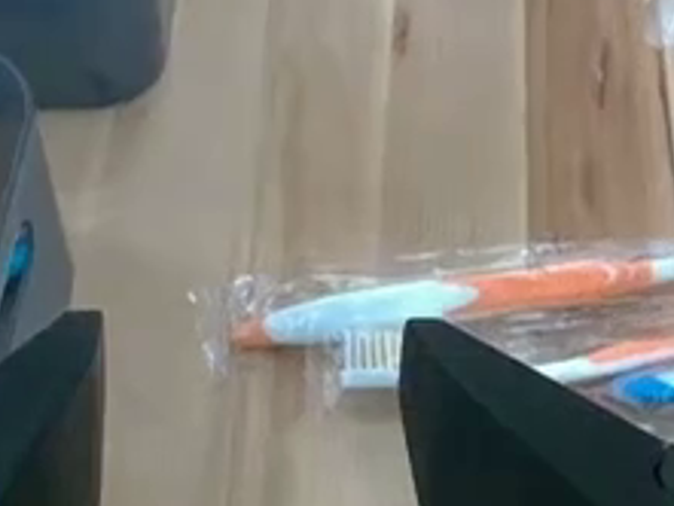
Operator: Estimate depth: the spot at [160, 169].
Robot: roughly 32.0cm
Operator: Quick one: depth of the spot at [111, 330]?
Robot: roughly 29.3cm
Operator: Looking at this photo, what's the depth of the spot at [629, 59]?
Robot: roughly 33.8cm
Operator: What is the distance between the camera and the spot at [83, 196]?
Robot: roughly 31.6cm
Operator: How far does the camera sit from the spot at [25, 196]?
Robot: roughly 24.0cm
Operator: Give the depth of the spot at [135, 300] relative to the camera.
Robot: roughly 29.8cm
Operator: depth from camera for the spot at [645, 272]
Robot: roughly 29.8cm
